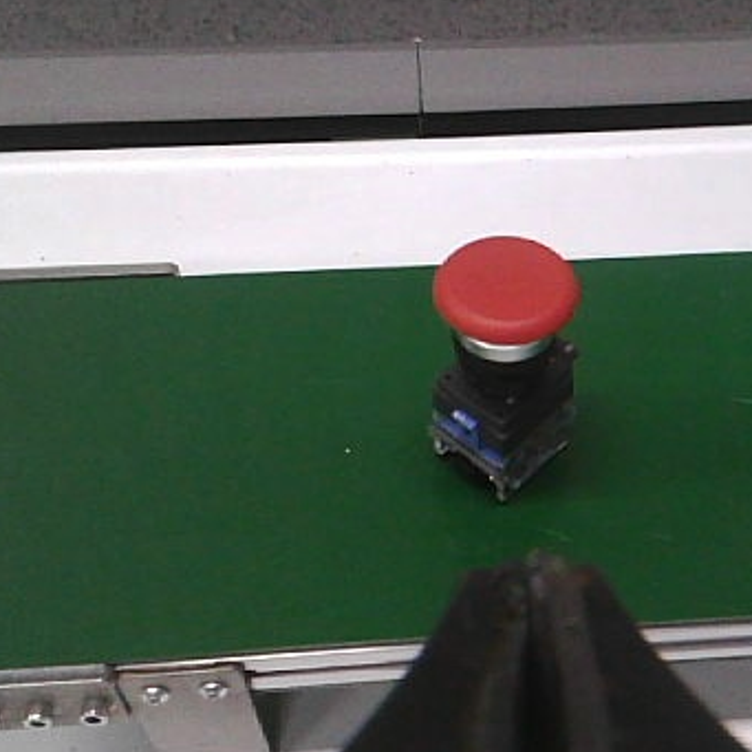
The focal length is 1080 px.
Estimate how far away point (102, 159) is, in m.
0.52
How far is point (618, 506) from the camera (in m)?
0.33
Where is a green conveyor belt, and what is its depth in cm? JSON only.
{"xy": [159, 468], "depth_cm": 33.2}
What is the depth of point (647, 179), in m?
0.53
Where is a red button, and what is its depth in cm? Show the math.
Location: (508, 292)
Opposite edges: (435, 291), (578, 291)
Span in the image = 578 - 435 = 143 px
Physical span: about 3.8 cm
Depth = focal length * physical span / span in the image = 1080 * 3.8 / 143 = 28.7 cm
